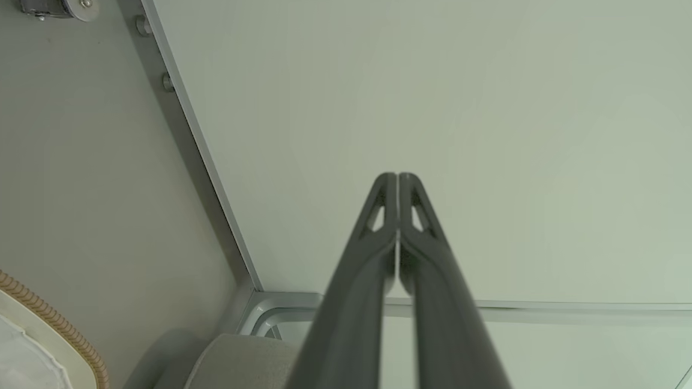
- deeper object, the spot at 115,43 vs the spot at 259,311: The spot at 259,311
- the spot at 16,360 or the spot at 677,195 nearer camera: The spot at 16,360
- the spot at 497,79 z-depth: 53 cm
